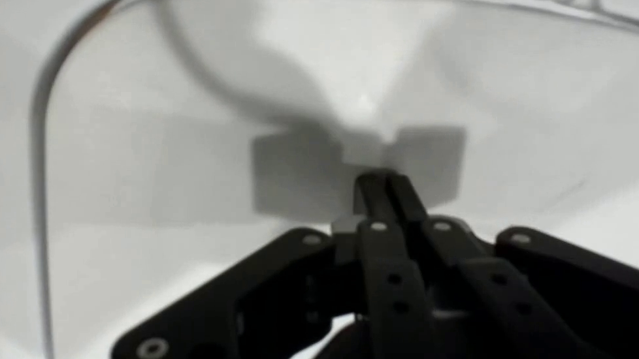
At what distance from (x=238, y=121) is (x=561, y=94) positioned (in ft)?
0.378

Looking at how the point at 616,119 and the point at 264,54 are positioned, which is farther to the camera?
the point at 616,119

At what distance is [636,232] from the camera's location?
0.681ft

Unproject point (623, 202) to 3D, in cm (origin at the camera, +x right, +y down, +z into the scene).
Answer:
(12.3, 0.9, 20.0)

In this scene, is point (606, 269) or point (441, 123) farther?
point (441, 123)

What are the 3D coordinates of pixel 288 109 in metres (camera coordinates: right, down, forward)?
(-0.010, -0.023, 0.158)

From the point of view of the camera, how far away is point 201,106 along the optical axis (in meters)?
0.151

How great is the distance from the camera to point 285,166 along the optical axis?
0.167m

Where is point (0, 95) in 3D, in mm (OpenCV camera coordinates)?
(-98, -26, 142)

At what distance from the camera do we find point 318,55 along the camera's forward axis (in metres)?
0.151

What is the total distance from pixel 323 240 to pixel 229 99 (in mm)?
60

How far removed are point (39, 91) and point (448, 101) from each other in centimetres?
13.3

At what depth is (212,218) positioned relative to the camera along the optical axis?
6.76 inches

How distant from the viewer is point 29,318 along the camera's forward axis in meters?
0.177

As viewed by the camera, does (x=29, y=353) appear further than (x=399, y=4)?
Yes

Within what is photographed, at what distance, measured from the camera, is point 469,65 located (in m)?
0.163

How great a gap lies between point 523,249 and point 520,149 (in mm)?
72

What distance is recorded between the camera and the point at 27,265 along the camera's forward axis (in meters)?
0.167

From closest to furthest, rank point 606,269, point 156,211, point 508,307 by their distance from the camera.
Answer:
point 508,307 < point 606,269 < point 156,211

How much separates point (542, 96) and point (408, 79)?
0.169ft

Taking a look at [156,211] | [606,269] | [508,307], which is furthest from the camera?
[156,211]

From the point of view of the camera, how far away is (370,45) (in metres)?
0.153

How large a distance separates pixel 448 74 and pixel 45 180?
13.9cm
